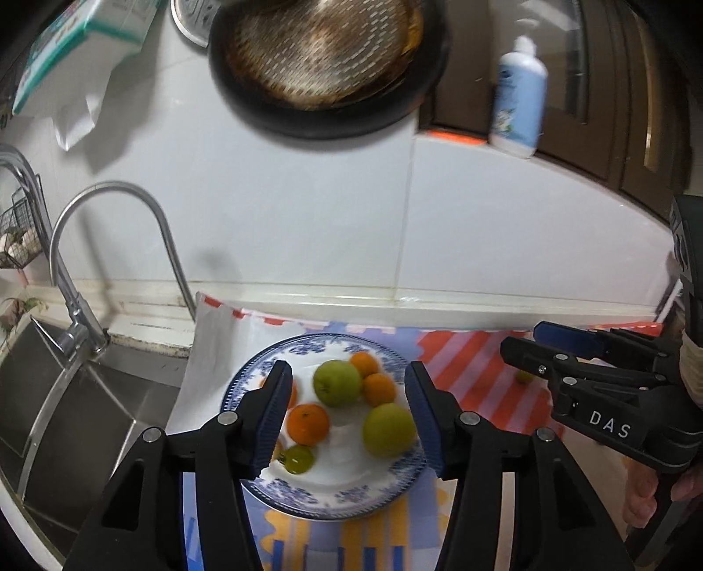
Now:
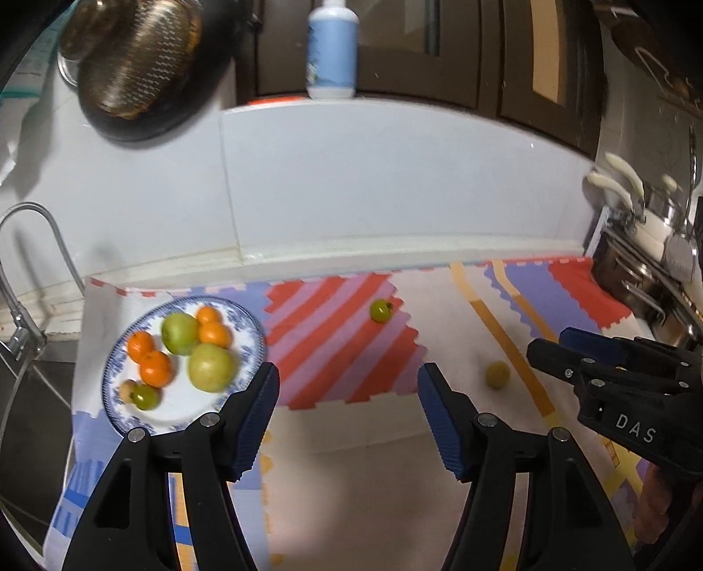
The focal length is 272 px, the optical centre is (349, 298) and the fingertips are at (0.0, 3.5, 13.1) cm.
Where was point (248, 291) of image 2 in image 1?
[397, 336]
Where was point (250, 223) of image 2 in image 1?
[416, 266]
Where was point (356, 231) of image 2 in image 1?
[506, 289]
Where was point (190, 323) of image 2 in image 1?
[352, 374]
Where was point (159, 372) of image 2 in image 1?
[315, 430]
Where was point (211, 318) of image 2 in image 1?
[369, 367]
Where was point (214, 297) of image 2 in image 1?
[360, 338]
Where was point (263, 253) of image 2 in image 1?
[419, 298]
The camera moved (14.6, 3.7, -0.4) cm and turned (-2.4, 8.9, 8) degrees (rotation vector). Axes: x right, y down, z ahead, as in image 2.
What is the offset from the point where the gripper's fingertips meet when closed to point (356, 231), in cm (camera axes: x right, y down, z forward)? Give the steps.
Same point in image 1: (506, 289)
Lens distortion: too large to triangulate
Estimated depth ~ 35.1 cm
Right of the camera ~ 0.9 cm
Down from the camera ~ -8.9 cm
Offset = (right, down, depth) - fingertips = (0.9, -8.9, 35.1) - (0.0, 3.5, 13.1) = (0.9, -12.4, 22.0) cm
Between the fingers? no
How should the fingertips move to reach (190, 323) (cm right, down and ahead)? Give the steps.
Same point in image 1: (352, 374)
Lens distortion: too large to triangulate
Estimated depth ~ 25.4 cm
Right of the camera ~ -17.0 cm
Down from the camera ~ 2.7 cm
Offset = (right, down, depth) - fingertips = (-17.0, 2.7, 25.4) - (0.0, 3.5, 13.1) = (-17.0, -0.8, 12.3) cm
Between the fingers? no
